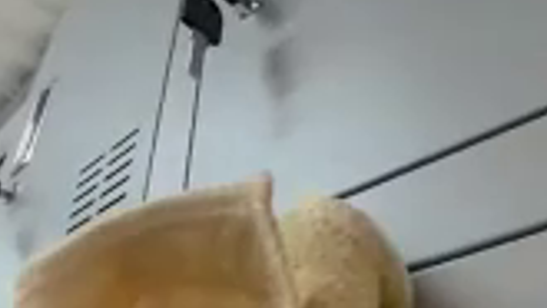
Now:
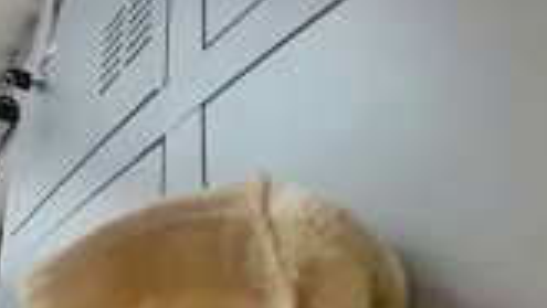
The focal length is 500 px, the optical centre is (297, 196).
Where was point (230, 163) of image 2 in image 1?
out of view
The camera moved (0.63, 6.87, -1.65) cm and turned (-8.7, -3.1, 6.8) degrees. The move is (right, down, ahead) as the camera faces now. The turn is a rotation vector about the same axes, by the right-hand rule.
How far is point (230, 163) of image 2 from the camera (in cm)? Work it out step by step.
In image 1: out of view, so can't triangulate
Estimated depth ≈ 18.4 cm
